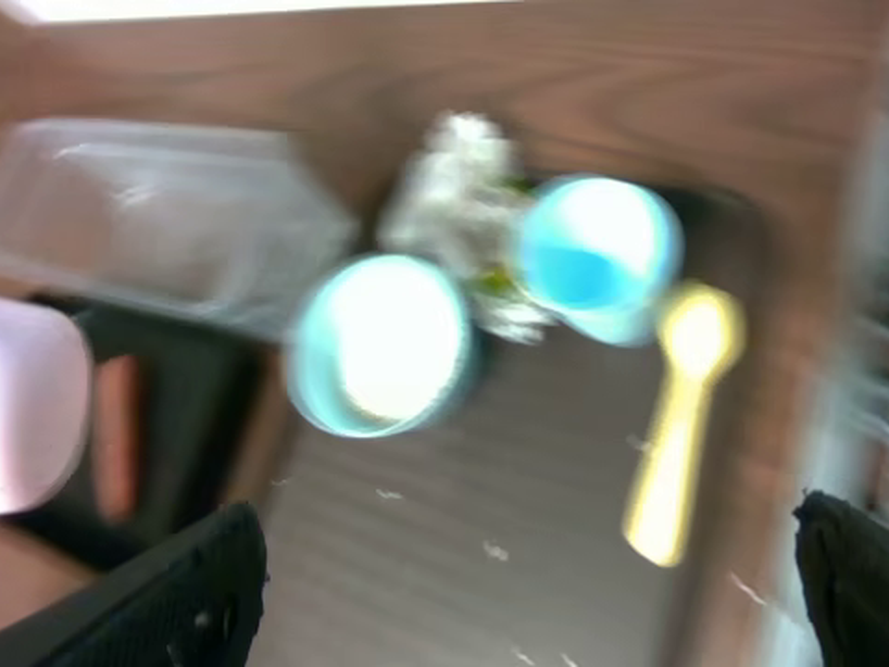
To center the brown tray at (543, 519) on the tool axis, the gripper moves 0.013 m to the right and 0.177 m down.
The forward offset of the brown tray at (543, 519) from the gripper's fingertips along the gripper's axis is 0.204 m.
